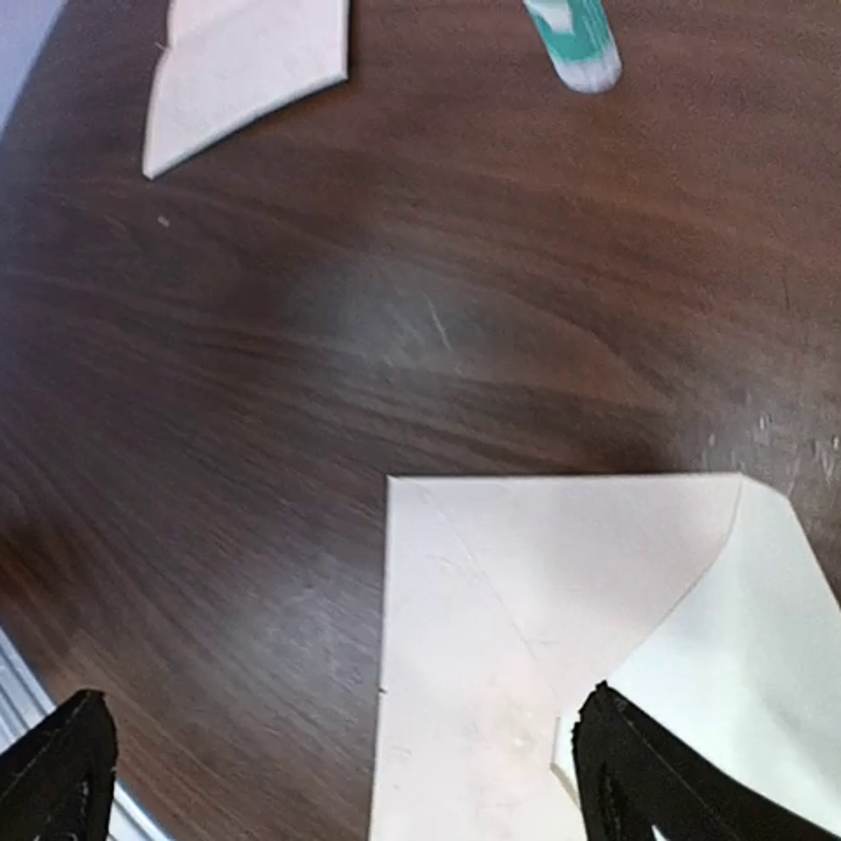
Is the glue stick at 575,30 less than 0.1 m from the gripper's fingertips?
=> no
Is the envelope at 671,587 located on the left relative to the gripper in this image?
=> no
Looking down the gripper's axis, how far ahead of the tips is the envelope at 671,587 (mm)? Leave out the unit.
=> 49
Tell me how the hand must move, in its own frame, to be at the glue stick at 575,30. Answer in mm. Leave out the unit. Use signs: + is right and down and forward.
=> 71, -137, 117
